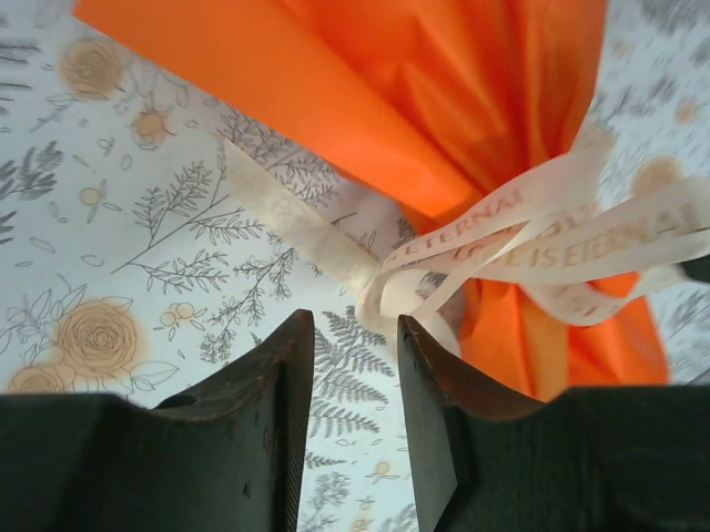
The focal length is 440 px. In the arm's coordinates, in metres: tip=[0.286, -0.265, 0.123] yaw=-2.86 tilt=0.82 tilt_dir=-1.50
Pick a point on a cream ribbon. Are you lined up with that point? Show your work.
Cream ribbon: pixel (536, 233)
Where the gripper would land if it went straight down: (315, 285)
Gap right in the image ≈ 0.085 m
Gap up in the image ≈ 0.031 m
Image right, in the arm's axes = (cos(yaw), sin(yaw)) = (cos(-2.86), sin(-2.86)) = (-0.961, -0.278)
Image up, in the arm's axes = (-sin(yaw), cos(yaw)) = (0.278, -0.961)
Move = gap right × image right + gap up × image up = 0.085 × (-0.961, -0.278) + 0.031 × (0.278, -0.961) = (-0.073, -0.053) m
Target = tip + move = (0.286, -0.265) + (-0.073, -0.053) = (0.213, -0.318) m
Distance to move = √((-0.073)² + (-0.053)²) = 0.090 m
Lined up (within 0.02 m)? 0.090 ≥ 0.02, so no
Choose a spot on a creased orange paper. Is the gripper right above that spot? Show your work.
Creased orange paper: pixel (433, 100)
Where the gripper would land if it went straight down: (315, 285)
Gap right in the image ≈ 0.054 m
Gap up in the image ≈ 0.097 m
Image right, in the arm's axes = (cos(yaw), sin(yaw)) = (cos(-2.86), sin(-2.86)) = (-0.961, -0.278)
Image up, in the arm's axes = (-sin(yaw), cos(yaw)) = (0.278, -0.961)
Move = gap right × image right + gap up × image up = 0.054 × (-0.961, -0.278) + 0.097 × (0.278, -0.961) = (-0.025, -0.108) m
Target = tip + move = (0.286, -0.265) + (-0.025, -0.108) = (0.261, -0.373) m
Distance to move = √((-0.025)² + (-0.108)²) = 0.111 m
Lined up (within 0.02 m)? 0.111 ≥ 0.02, so no
